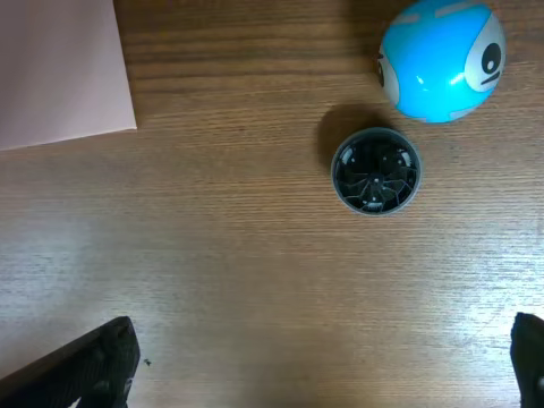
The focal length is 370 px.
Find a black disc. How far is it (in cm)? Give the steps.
Pixel: (376, 162)
Edges: (332, 171), (419, 171)
Span in the image = 419 - 332 = 87 px
Actual span ≈ 5.0 cm
Depth = focal length * actual span / span in the image = 370 * 5.0 / 87 = 21.3 cm
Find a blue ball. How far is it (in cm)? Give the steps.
Pixel: (442, 58)
Edges: (379, 61), (504, 61)
Span in the image = 504 - 379 = 125 px
Actual span ≈ 5.7 cm
Depth = focal length * actual span / span in the image = 370 * 5.7 / 125 = 16.9 cm
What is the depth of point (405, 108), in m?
0.187
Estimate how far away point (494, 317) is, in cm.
25.9
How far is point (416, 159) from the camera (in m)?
0.209
